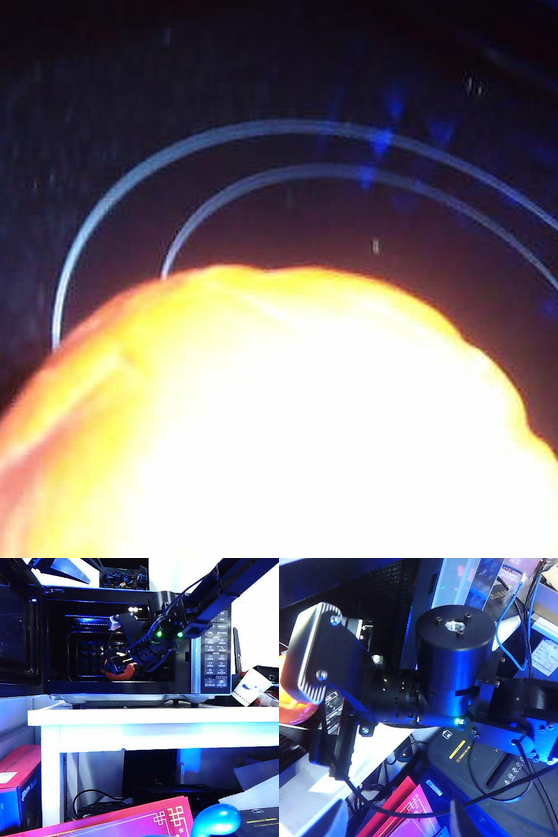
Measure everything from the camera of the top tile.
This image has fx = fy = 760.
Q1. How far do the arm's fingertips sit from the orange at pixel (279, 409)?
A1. 24 mm

